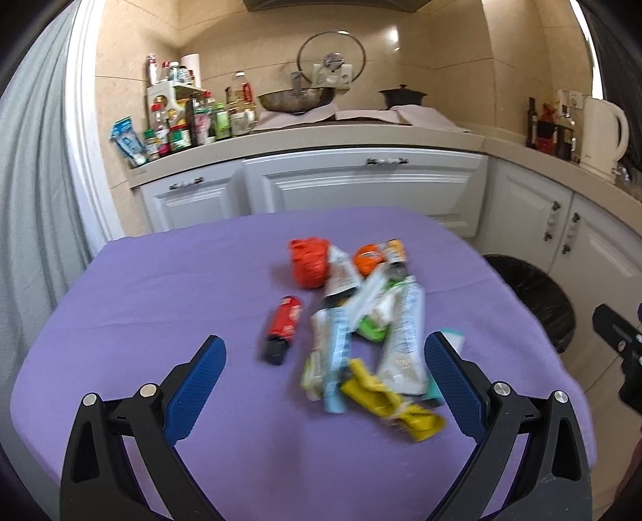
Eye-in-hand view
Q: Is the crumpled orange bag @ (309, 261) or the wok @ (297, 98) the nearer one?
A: the crumpled orange bag
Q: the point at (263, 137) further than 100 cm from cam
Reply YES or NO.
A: NO
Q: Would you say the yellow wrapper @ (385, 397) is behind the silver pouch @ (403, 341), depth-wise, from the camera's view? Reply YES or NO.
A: NO
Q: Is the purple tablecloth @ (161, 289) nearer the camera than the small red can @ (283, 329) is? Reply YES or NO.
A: NO
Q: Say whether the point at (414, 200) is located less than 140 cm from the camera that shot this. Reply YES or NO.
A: YES
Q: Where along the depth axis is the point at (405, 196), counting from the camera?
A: 68.4 cm
